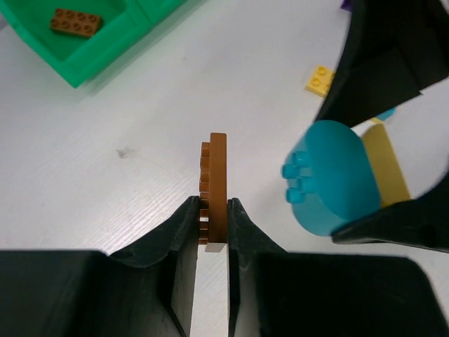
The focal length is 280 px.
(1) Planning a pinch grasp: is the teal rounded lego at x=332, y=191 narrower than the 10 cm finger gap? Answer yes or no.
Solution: yes
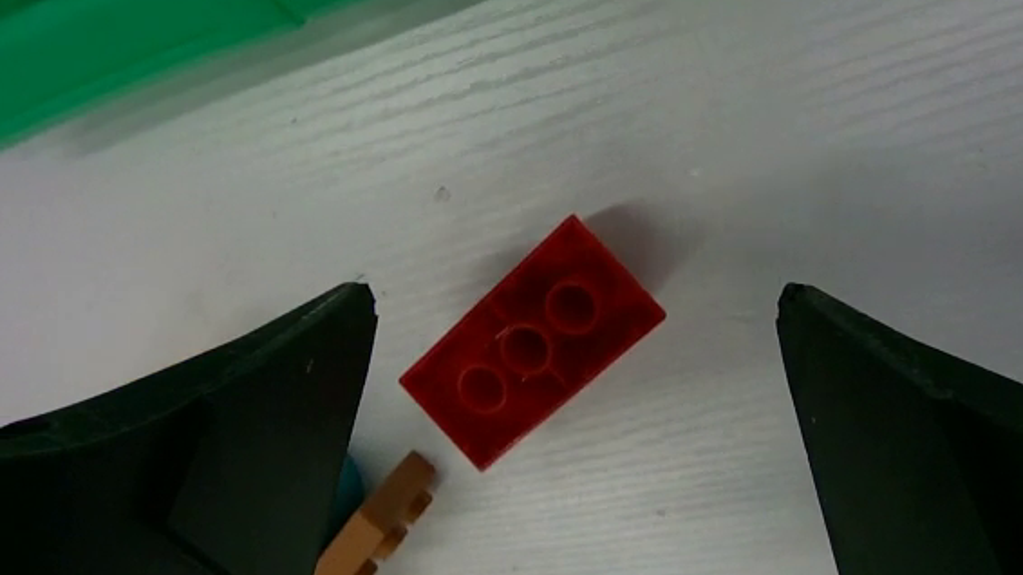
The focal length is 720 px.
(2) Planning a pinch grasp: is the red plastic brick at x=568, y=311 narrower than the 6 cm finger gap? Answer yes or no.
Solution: yes
